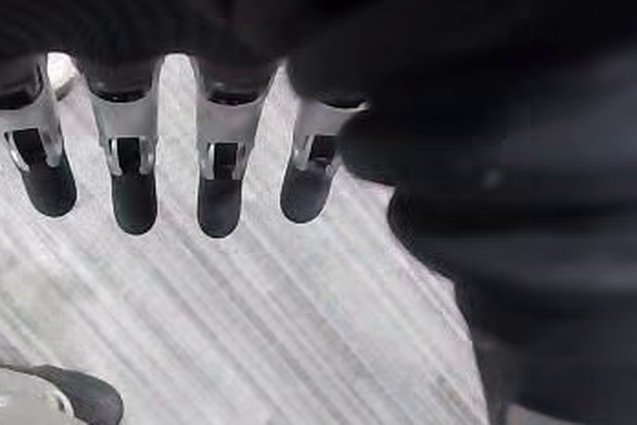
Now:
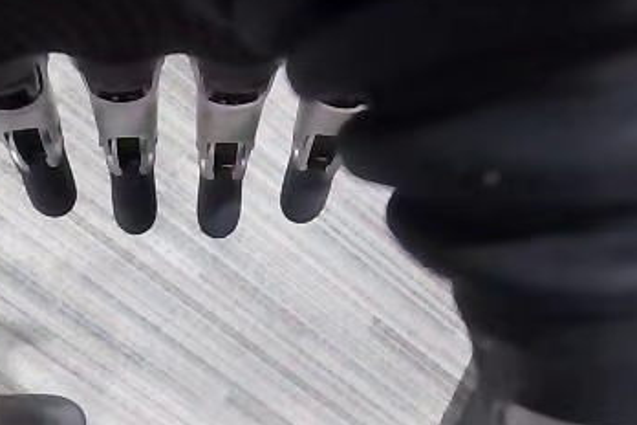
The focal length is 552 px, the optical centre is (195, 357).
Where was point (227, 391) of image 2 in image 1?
[270, 414]
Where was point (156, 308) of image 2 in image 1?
[219, 317]
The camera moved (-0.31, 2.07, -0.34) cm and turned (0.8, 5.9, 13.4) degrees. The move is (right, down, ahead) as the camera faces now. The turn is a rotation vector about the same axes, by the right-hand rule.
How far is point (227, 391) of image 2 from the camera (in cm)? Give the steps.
In image 1: (270, 414)
Lens distortion: small
Without the rotation = (270, 414) rotated by (-0.8, -5.9, -13.4) degrees = (225, 409)
Disparity in y = 409 - 391 = 18 px
Pixels from centre = 409 - 357 = 52 px
Depth = (focal length * move down - pixels from centre * move ahead) / disparity = (552 * 2.07 - 52 * (-0.34)) / 18 = (1142.64 - (-17.68)) / 18 = 1160.32 / 18 = 64.5 cm
